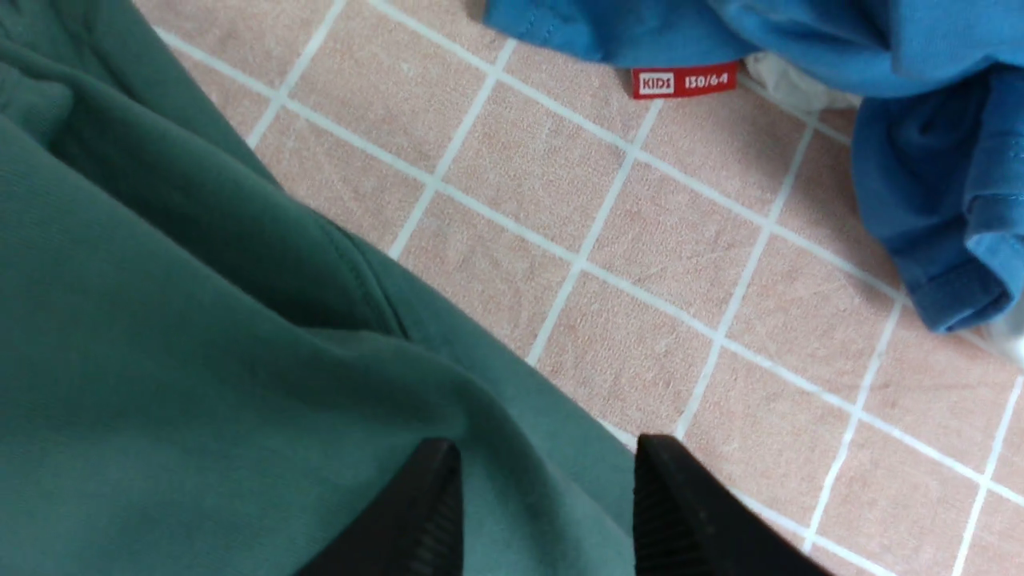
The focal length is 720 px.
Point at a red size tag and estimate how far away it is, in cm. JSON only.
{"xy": [684, 81], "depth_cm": 21.2}
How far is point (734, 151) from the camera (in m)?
0.223
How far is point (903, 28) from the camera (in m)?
0.145
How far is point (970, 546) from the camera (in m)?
0.214
